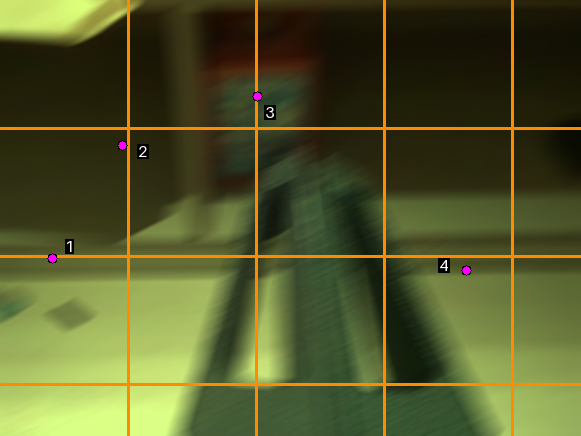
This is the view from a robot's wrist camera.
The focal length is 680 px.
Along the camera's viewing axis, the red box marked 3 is 87.7 centimeters out.
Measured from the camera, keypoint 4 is 97.3 centimeters away.
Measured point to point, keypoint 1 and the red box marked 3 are 35.2 centimeters apart.
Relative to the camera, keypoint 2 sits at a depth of 100.5 centimeters.
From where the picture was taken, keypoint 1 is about 90.2 centimeters away.
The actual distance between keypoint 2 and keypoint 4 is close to 53.3 centimeters.
